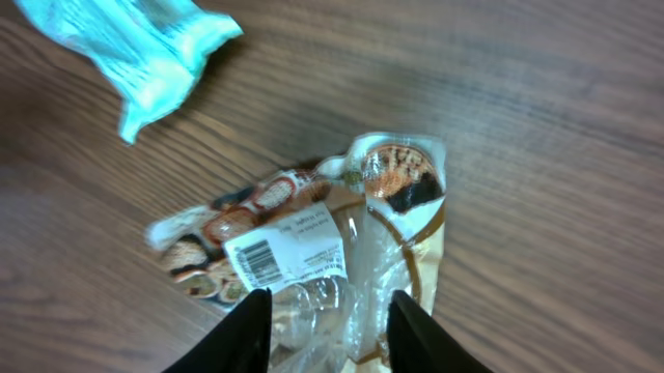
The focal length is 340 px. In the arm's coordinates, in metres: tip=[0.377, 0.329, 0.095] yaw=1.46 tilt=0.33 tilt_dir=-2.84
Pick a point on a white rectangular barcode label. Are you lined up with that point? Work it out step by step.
White rectangular barcode label: pixel (285, 257)
Where the gripper would land: (348, 241)
Error right in the picture ≈ -0.028 m
Error up in the picture ≈ -0.005 m
Picture right, in the arm's axes = (cos(yaw), sin(yaw)) = (cos(1.46), sin(1.46)) = (0.111, 0.994)
Picture up, in the arm's axes = (-sin(yaw), cos(yaw)) = (-0.994, 0.111)
Move = error right * picture right + error up * picture up = -0.028 * (0.111, 0.994) + (-0.005) * (-0.994, 0.111) = (0.002, -0.028) m
Target = tip + move = (0.377, 0.329) + (0.002, -0.028) = (0.379, 0.301) m
Length of the move = sqrt(0.002^2 + (-0.028)^2) = 0.028 m
Lined up (within 0.02 m)? 0.028 >= 0.02, so no
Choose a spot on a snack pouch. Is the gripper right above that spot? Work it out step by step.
Snack pouch: pixel (386, 187)
Where the gripper would land: (348, 241)
Error right in the picture ≈ 0.017 m
Error up in the picture ≈ 0.025 m
Picture right, in the arm's axes = (cos(yaw), sin(yaw)) = (cos(1.46), sin(1.46)) = (0.111, 0.994)
Picture up, in the arm's axes = (-sin(yaw), cos(yaw)) = (-0.994, 0.111)
Move = error right * picture right + error up * picture up = 0.017 * (0.111, 0.994) + 0.025 * (-0.994, 0.111) = (-0.023, 0.020) m
Target = tip + move = (0.377, 0.329) + (-0.023, 0.020) = (0.354, 0.349) m
Length of the move = sqrt((-0.023)^2 + 0.020^2) = 0.030 m
Lined up (within 0.02 m)? 0.030 >= 0.02, so no
